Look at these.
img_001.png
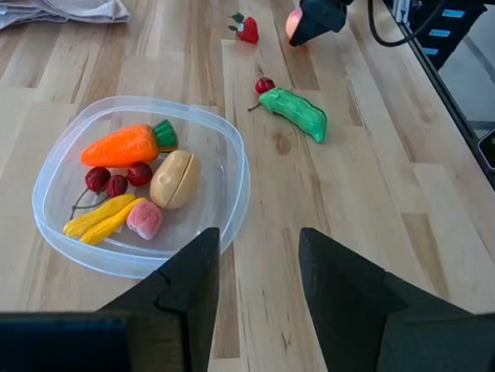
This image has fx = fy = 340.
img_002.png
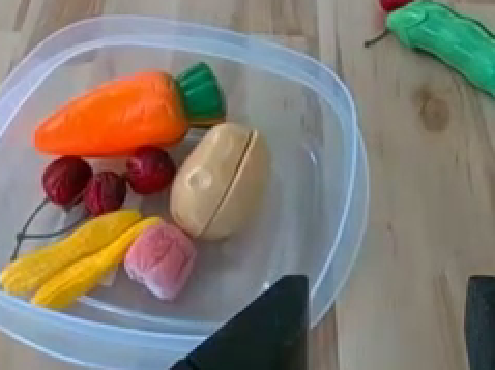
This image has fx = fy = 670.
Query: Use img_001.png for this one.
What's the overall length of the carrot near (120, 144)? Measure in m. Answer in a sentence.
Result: Lengthwise, the carrot near (120, 144) comes in at around 0.092m.
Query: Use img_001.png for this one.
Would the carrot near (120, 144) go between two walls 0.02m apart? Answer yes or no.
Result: no
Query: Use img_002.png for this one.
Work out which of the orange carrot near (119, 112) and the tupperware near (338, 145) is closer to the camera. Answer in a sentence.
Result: Between the orange carrot near (119, 112) and the tupperware near (338, 145), the lens is nearest to the orange carrot.
